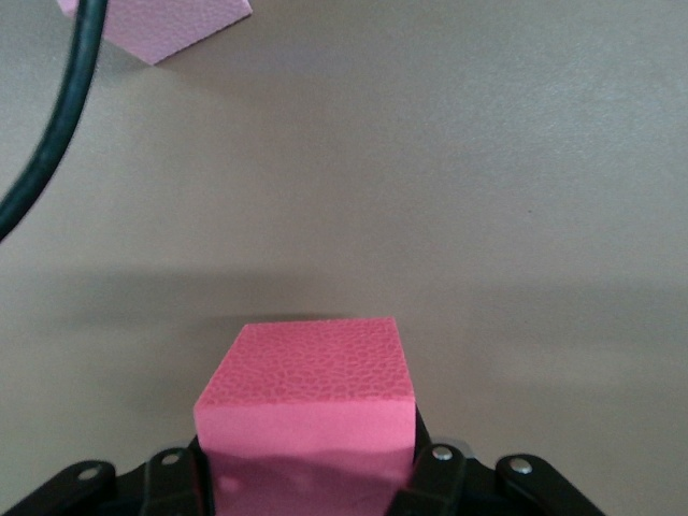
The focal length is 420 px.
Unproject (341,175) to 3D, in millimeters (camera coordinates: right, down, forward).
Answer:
(-3, -43, 211)

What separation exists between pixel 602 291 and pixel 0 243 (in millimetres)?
317

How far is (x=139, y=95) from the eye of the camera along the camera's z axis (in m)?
0.21

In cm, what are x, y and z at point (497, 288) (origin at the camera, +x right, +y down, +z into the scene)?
(7.8, 1.5, 21.5)

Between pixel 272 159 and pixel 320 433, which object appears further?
pixel 272 159

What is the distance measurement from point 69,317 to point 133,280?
4.5 centimetres

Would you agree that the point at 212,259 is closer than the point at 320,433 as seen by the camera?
No

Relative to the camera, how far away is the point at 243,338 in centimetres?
15.2

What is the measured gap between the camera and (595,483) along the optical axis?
0.740ft

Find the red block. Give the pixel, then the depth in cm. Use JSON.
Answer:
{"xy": [306, 403], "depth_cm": 10.8}

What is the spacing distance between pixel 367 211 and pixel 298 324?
0.254 ft

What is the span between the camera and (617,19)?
194mm

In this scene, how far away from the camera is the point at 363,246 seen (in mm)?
216

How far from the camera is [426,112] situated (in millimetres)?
205

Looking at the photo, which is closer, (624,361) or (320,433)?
(320,433)

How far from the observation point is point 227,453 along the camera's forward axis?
0.11 meters

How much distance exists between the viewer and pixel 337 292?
22.0cm

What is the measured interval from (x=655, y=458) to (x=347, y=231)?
0.20m
